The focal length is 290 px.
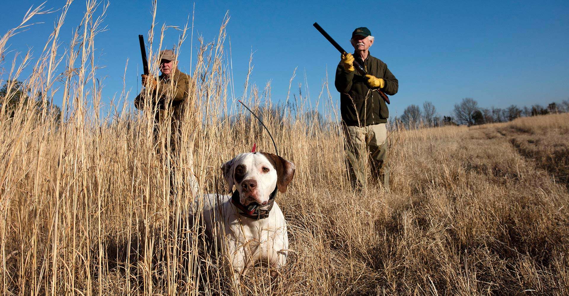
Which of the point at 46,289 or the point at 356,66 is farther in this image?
the point at 356,66

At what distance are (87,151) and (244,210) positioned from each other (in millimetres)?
980

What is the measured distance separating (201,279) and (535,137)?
11.3 meters

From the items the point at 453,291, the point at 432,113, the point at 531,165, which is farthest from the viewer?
the point at 432,113

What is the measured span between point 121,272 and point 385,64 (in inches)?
155

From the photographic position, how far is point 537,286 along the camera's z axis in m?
1.54

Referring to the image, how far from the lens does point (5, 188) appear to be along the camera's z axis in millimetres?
1365

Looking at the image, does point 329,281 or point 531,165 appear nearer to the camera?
point 329,281

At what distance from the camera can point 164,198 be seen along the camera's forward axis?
1526mm

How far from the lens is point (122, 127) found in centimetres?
271

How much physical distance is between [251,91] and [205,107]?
6.40 feet

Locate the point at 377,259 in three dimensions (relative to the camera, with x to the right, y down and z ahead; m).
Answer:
(0.68, 0.82, 2.14)

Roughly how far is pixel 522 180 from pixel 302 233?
315 cm

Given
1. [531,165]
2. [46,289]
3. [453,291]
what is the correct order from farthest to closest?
[531,165]
[453,291]
[46,289]

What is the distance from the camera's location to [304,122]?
170 inches

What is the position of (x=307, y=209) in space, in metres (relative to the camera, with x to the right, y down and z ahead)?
(0.23, 0.61, 2.86)

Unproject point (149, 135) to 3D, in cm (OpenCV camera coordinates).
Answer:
(-75, -7, 163)

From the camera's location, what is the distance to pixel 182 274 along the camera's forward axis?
5.31 ft

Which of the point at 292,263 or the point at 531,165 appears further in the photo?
the point at 531,165

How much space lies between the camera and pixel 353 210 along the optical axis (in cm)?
257

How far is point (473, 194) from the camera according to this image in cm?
309

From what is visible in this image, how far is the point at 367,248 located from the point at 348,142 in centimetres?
193

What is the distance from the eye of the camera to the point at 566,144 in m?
6.12
